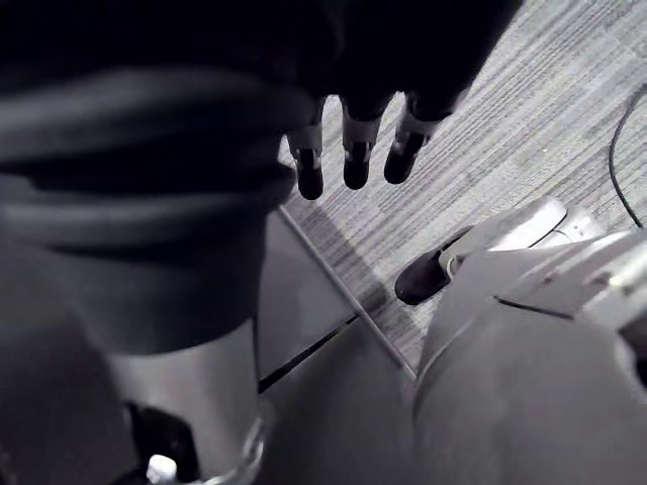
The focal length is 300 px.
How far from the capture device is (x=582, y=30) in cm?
50.2

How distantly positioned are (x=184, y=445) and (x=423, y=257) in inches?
22.43

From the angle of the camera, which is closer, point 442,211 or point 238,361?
point 238,361

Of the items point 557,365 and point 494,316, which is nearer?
point 557,365

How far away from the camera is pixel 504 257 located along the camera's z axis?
15.7cm

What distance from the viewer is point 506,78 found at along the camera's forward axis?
0.541 metres

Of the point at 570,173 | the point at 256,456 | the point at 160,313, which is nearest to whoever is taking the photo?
the point at 160,313

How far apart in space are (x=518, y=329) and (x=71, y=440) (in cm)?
15.4

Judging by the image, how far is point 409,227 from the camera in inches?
23.58

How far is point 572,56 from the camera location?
50.9cm

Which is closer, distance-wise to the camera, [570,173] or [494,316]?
[494,316]

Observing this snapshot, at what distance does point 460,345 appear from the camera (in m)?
0.113

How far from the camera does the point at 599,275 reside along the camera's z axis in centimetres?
9.7

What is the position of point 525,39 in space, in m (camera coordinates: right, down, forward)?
(0.369, -0.377, 0.530)

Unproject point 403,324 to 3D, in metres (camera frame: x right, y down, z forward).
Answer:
(0.172, 0.137, 0.593)

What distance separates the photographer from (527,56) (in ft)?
1.740

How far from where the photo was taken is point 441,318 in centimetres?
14.2

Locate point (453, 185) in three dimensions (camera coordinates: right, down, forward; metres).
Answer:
(0.259, -0.129, 0.573)

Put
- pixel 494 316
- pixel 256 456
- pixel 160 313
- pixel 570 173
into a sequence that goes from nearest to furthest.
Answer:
pixel 160 313 < pixel 256 456 < pixel 494 316 < pixel 570 173

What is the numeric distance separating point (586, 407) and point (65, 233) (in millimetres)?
113

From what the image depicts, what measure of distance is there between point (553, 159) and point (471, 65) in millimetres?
572

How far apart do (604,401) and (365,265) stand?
55.7 cm
